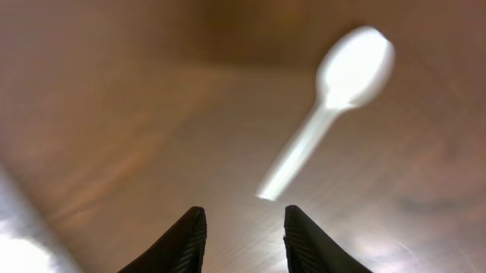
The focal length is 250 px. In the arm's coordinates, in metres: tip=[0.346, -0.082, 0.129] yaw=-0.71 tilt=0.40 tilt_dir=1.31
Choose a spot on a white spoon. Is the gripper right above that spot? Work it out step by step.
White spoon: pixel (357, 64)
Where the gripper would land: (268, 162)
Offset right in the picture ≈ 0.075 m
Offset up in the picture ≈ 0.088 m
Picture right, in the arm's axes = (cos(yaw), sin(yaw)) = (cos(-0.71), sin(-0.71)) = (0.758, -0.652)
Picture up, in the arm's axes = (-sin(yaw), cos(yaw)) = (0.652, 0.758)
Move = offset right × picture right + offset up × picture up = 0.075 × (0.758, -0.652) + 0.088 × (0.652, 0.758) = (0.114, 0.018) m
Target = tip + move = (0.346, -0.082) + (0.114, 0.018) = (0.460, -0.064) m
Distance to move = √(0.114² + 0.018²) = 0.115 m
Lined up (within 0.02 m)? 0.115 ≥ 0.02, so no
